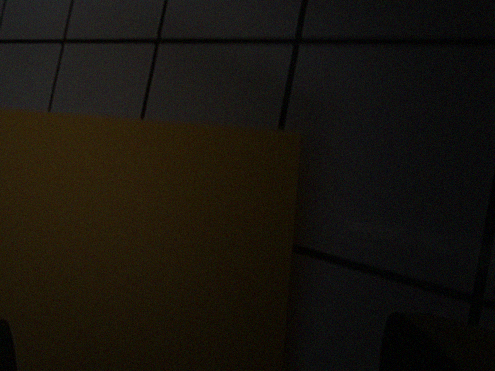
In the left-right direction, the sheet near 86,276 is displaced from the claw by 4 cm to the left.
